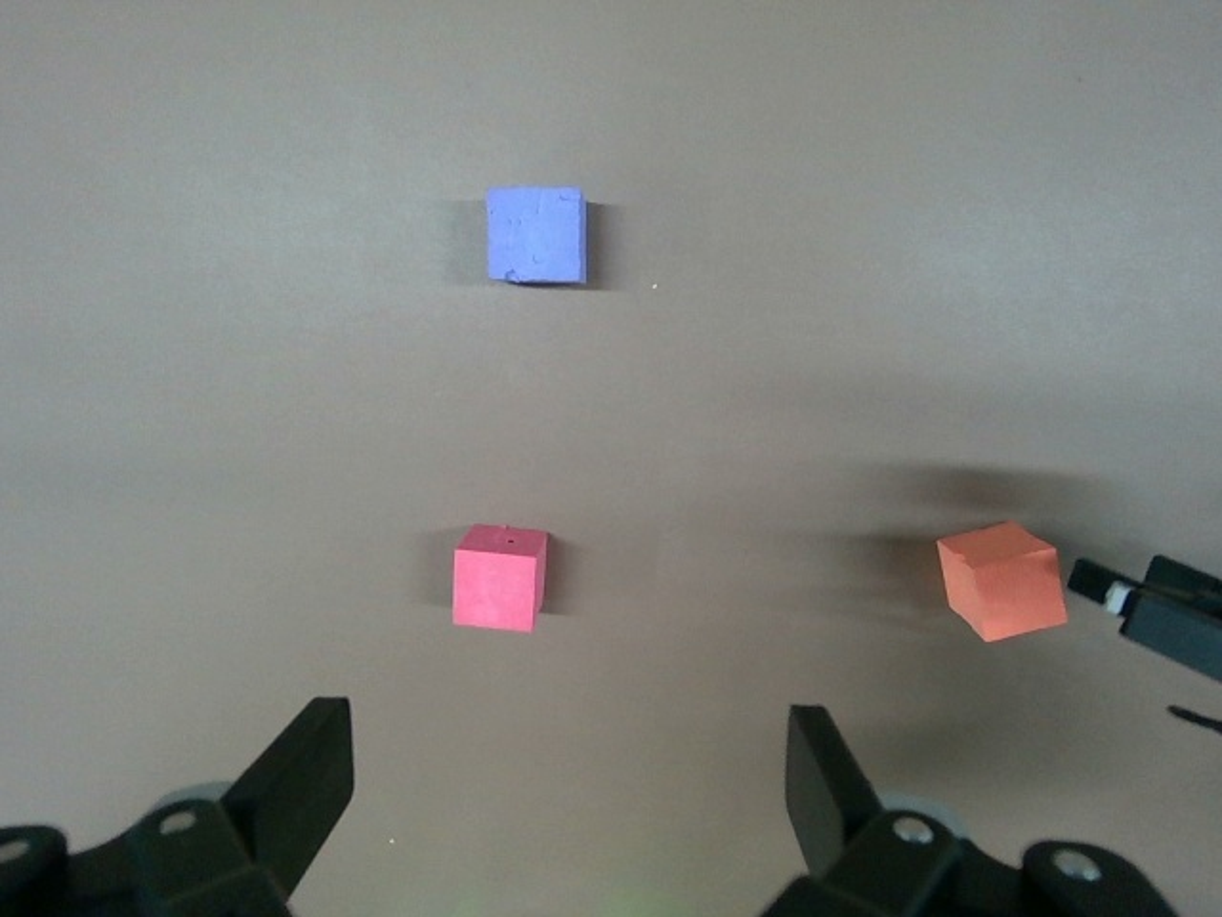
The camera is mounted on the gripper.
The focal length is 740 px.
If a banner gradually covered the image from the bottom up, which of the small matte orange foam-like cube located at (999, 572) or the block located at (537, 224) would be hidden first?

the small matte orange foam-like cube

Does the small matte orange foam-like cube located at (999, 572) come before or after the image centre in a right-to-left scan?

before

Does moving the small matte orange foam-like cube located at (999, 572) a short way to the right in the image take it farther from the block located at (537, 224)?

yes

